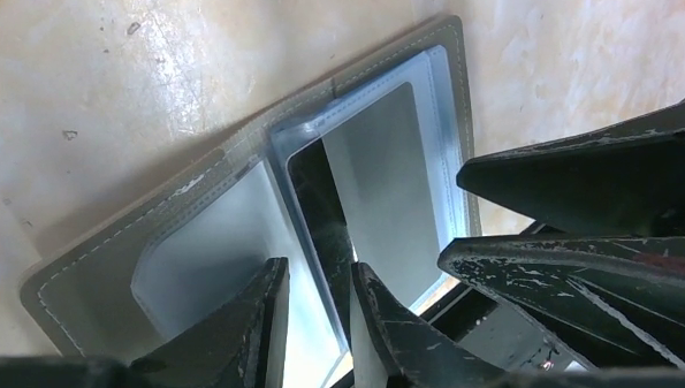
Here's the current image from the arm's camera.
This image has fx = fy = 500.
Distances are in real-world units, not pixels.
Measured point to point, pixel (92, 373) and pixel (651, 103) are 14.6 in apart.
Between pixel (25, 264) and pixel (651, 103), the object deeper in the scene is pixel (651, 103).
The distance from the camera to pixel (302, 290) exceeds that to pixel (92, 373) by 5.2 in.
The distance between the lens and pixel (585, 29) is 9.7 in.
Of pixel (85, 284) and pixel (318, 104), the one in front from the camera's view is pixel (85, 284).
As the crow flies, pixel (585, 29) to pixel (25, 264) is 9.9 in.
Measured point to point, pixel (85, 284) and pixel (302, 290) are 2.7 in apart.
